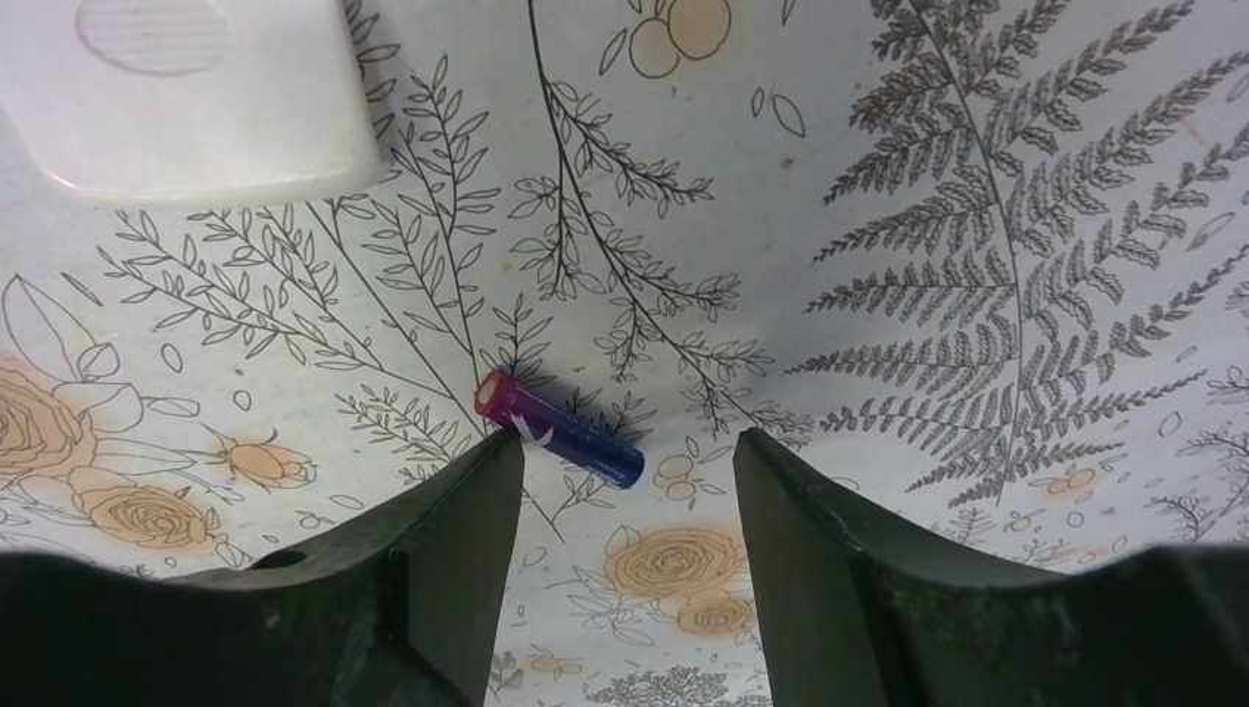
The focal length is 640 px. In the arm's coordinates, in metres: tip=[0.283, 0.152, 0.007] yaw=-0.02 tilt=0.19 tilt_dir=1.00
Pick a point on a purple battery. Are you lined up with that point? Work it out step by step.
Purple battery: at (557, 430)
Where the gripper would land: (625, 424)
Offset right in the image ≈ -0.015 m
Offset up in the image ≈ 0.006 m
Image right, in the arm's axes = (cos(yaw), sin(yaw)) = (cos(-0.02), sin(-0.02)) = (1.000, -0.020)
Image up, in the arm's axes = (-sin(yaw), cos(yaw)) = (0.020, 1.000)
Move = offset right * image right + offset up * image up = -0.015 * (1.000, -0.020) + 0.006 * (0.020, 1.000) = (-0.015, 0.006) m
Goal = tip + move = (0.283, 0.152) + (-0.015, 0.006) = (0.268, 0.158) m
Length of the move = sqrt((-0.015)^2 + 0.006^2) = 0.016 m
Lined up (within 0.02 m)? 0.016 < 0.02, so yes
